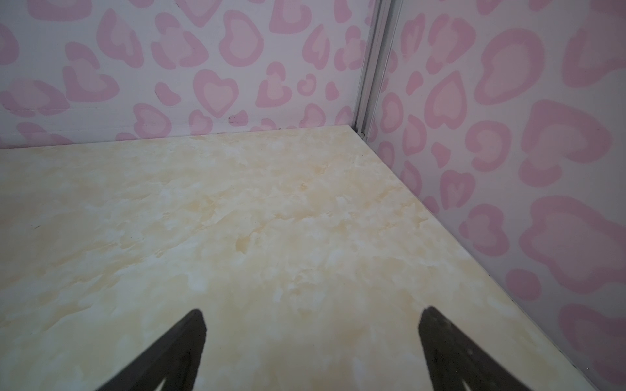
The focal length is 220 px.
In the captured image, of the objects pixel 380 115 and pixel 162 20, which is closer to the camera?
pixel 162 20

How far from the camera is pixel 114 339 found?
0.159m

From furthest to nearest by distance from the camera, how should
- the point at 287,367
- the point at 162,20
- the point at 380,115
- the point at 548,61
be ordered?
the point at 380,115, the point at 162,20, the point at 548,61, the point at 287,367

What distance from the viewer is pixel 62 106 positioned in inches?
13.08

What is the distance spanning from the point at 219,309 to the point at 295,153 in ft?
0.810

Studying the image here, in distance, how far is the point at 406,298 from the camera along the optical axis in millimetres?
202

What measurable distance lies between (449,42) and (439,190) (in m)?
0.197

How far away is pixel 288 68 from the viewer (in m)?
0.403

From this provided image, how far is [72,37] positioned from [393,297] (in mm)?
503

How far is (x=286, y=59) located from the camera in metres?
0.393

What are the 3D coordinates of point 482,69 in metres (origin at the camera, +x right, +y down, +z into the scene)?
(0.209, -0.146, 0.272)

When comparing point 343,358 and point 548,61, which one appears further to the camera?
point 548,61

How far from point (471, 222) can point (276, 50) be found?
399 mm

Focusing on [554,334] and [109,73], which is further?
[109,73]

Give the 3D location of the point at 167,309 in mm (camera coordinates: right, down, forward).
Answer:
(-119, 87, 177)

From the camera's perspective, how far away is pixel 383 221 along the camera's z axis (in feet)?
0.890

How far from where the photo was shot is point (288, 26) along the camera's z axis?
0.364 metres

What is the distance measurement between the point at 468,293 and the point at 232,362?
0.712 feet

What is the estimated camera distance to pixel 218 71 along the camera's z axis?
1.216 ft

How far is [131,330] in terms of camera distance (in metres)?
0.165

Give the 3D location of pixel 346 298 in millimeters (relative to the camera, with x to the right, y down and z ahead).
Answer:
(30, 86, 196)

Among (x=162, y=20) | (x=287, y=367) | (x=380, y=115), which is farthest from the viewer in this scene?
(x=380, y=115)

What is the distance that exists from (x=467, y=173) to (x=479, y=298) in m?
0.163
